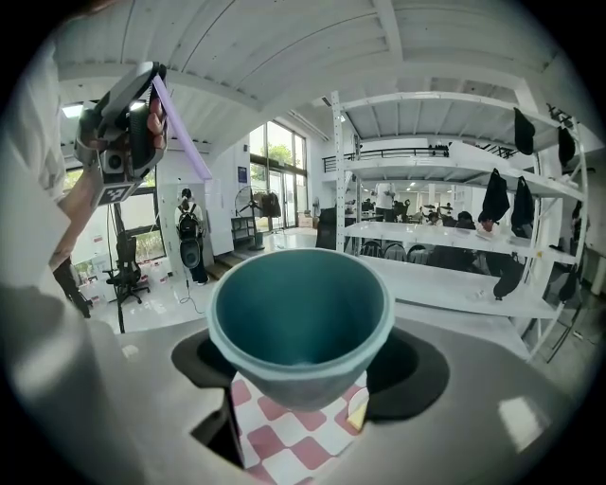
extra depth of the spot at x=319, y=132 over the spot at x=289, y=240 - 1.19 m.
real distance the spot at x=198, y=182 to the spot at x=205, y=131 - 0.98 m.
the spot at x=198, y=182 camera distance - 2.25 m.
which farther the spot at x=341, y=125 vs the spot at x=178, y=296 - The spot at x=178, y=296.
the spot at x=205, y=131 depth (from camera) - 1.92 m.
